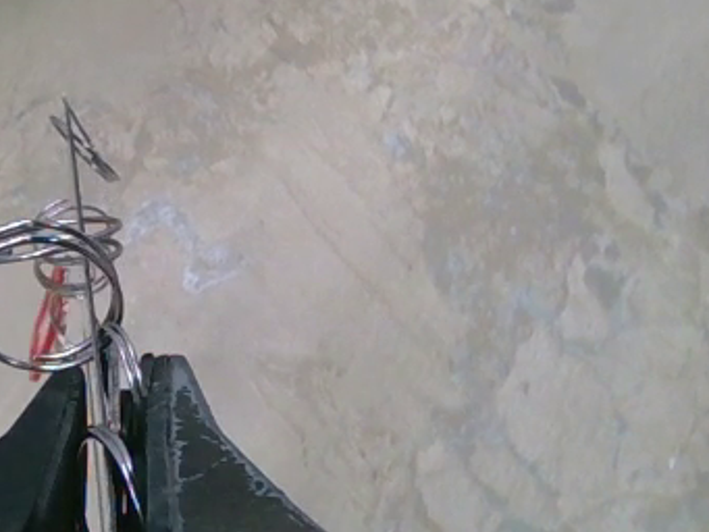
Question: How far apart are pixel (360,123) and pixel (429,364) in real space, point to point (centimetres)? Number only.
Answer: 13.4

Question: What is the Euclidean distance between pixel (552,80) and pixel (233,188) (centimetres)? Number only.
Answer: 17.8

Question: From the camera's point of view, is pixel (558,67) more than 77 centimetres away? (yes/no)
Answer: no

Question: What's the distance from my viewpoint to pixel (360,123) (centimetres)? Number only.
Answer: 45.0

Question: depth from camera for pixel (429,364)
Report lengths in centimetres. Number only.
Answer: 38.0

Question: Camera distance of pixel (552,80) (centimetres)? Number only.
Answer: 48.1

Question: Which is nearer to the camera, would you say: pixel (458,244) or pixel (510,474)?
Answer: pixel (510,474)

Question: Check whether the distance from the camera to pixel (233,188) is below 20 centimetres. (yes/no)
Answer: no

